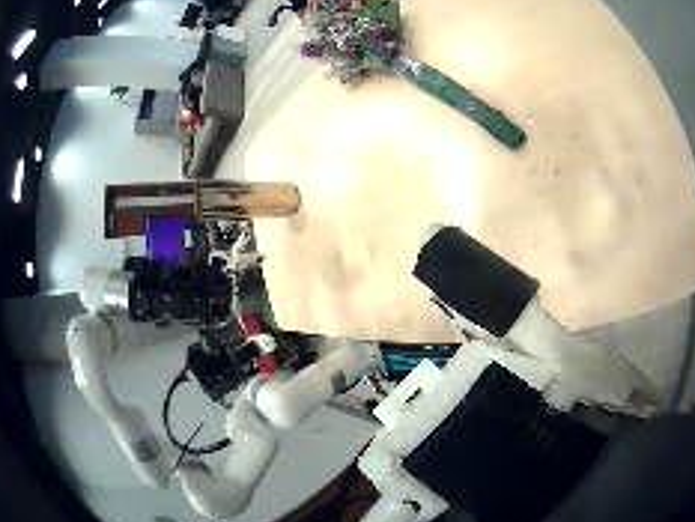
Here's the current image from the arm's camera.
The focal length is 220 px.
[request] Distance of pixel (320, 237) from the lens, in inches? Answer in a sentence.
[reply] Measured from the camera, pixel (320, 237) is 24.5in away.
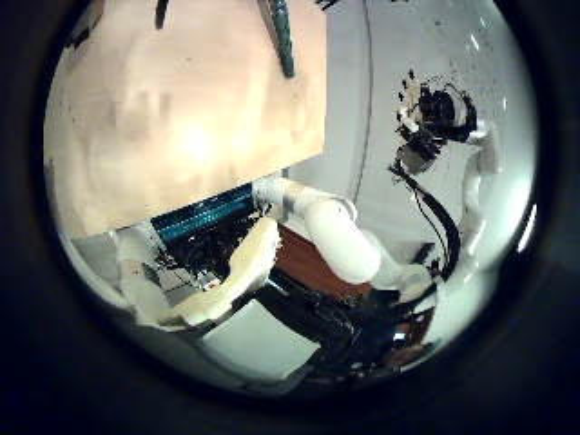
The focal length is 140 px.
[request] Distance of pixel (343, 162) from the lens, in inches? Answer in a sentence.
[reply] Measured from the camera, pixel (343, 162) is 44.2in away.
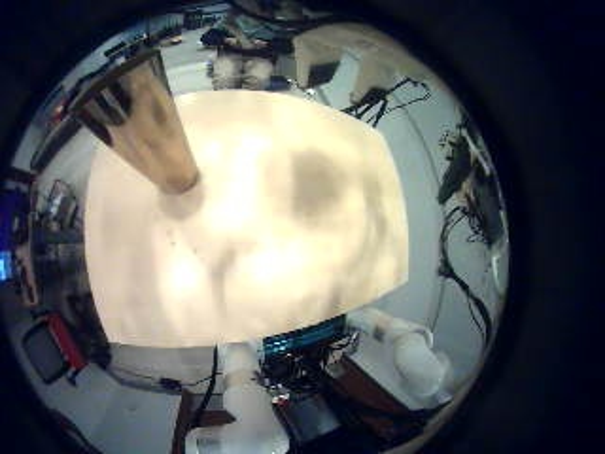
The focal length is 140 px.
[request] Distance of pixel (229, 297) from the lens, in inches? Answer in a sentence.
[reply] Measured from the camera, pixel (229, 297) is 12.7in away.
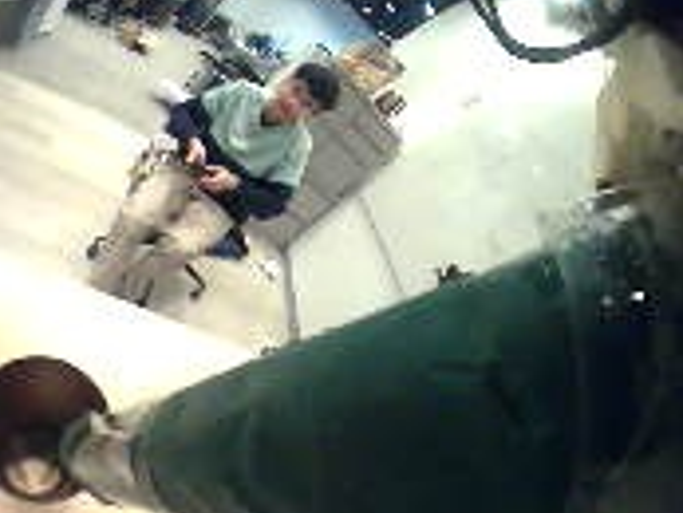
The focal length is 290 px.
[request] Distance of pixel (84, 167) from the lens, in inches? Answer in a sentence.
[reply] Measured from the camera, pixel (84, 167) is 54.9in away.
